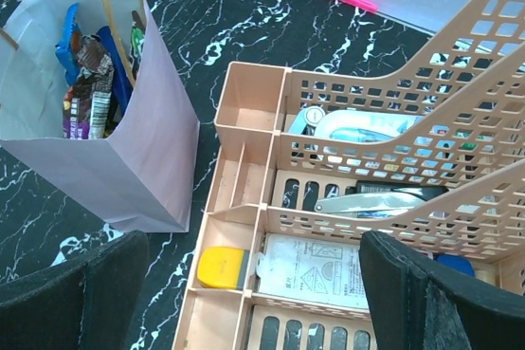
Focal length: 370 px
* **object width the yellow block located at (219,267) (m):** 0.04
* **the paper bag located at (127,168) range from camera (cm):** 27
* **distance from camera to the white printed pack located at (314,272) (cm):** 39
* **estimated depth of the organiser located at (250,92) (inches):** 18
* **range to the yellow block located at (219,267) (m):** 0.36
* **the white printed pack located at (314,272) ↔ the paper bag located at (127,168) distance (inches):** 9
